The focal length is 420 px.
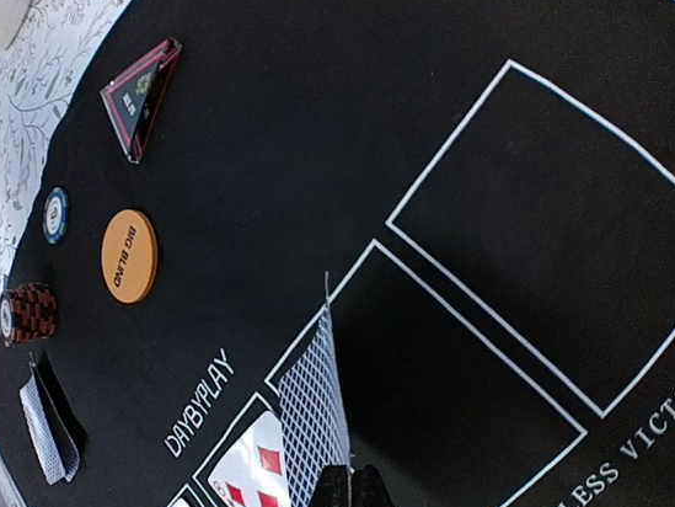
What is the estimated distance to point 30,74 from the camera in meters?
0.32

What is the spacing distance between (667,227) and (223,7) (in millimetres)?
214

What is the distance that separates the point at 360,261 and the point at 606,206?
8.3cm

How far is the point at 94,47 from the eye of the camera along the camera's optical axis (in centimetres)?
25.1

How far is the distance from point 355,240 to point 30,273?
27.9 cm

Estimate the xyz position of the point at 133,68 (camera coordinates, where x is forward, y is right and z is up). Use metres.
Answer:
(0.207, -0.118, 0.107)

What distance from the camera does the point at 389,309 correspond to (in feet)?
0.45

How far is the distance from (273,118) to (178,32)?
0.10m

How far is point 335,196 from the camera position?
14.9cm

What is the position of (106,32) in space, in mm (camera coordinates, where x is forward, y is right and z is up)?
(245, -168, 161)

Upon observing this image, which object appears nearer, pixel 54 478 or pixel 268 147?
pixel 268 147

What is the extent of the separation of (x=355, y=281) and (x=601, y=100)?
10.3 cm

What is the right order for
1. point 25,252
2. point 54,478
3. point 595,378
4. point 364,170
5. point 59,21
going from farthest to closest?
point 59,21 → point 25,252 → point 54,478 → point 364,170 → point 595,378

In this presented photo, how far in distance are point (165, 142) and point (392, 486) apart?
186 mm

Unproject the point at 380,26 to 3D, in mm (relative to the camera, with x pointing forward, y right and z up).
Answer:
(144, 16, 87)

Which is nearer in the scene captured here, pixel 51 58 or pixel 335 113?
pixel 335 113

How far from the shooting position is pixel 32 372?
247 mm

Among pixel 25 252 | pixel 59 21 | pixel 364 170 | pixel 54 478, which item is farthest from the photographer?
pixel 59 21

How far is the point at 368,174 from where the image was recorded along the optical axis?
14.4 centimetres

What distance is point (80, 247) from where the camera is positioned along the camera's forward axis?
23.0 cm

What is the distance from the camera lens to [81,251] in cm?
22.9

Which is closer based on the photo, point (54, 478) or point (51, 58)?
point (54, 478)

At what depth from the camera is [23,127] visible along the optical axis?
30.8 cm
